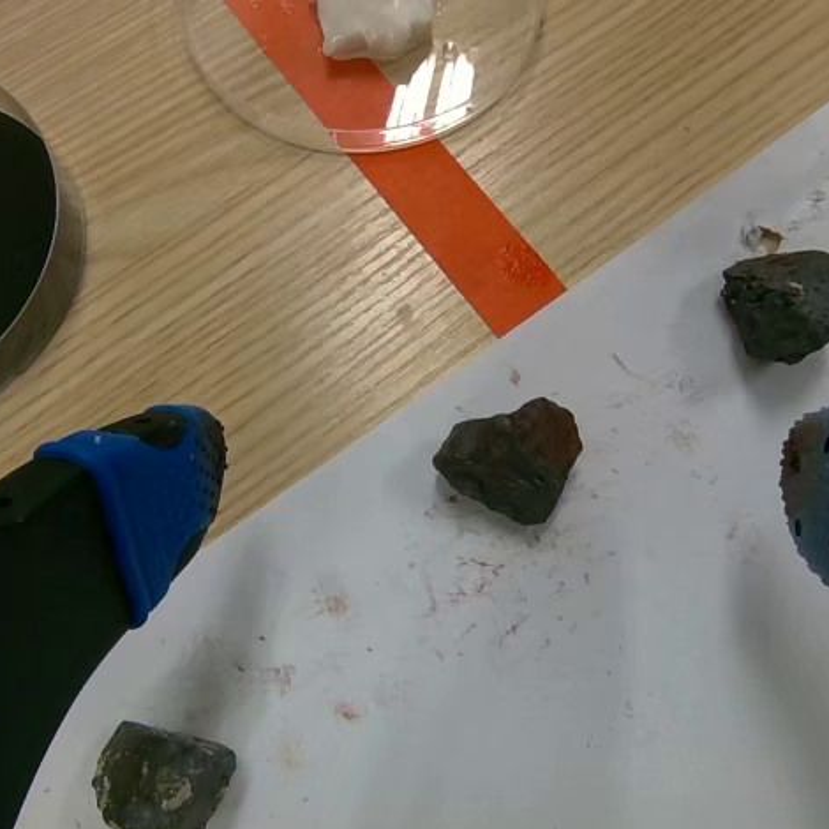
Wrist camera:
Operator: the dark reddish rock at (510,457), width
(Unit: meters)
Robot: Somewhere near 0.024 meters.
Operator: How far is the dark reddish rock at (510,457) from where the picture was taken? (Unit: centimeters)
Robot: 13.2 centimeters, roughly.
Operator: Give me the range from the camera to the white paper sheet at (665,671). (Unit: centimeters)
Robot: I'd estimate 13.9 centimeters.
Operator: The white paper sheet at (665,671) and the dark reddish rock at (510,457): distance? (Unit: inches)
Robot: About 2.1 inches, straight-line.
